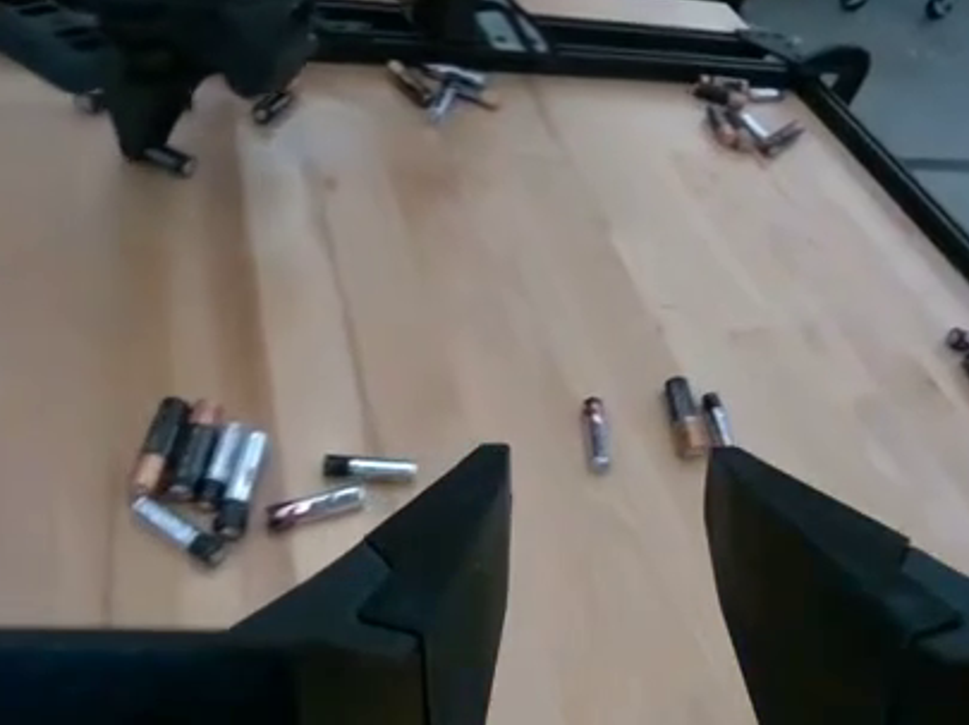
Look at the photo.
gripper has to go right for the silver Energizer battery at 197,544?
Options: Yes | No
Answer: No
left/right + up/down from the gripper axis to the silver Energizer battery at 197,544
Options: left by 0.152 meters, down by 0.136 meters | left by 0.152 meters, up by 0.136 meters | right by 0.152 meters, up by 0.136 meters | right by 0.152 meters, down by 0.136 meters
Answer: left by 0.152 meters, down by 0.136 meters
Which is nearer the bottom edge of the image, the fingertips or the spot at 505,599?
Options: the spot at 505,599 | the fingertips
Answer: the spot at 505,599
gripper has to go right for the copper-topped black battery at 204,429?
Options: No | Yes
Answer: No
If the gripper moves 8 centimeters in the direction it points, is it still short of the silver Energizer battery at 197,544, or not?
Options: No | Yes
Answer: Yes
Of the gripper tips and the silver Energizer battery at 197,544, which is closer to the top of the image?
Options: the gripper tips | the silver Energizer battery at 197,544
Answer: the gripper tips
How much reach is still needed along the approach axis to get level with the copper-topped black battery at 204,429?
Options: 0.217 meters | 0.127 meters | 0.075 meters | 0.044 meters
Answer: 0.217 meters
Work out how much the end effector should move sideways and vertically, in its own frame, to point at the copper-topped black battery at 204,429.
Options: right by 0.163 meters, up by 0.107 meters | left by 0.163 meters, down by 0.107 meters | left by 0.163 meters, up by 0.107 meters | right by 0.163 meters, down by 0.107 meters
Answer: left by 0.163 meters, down by 0.107 meters
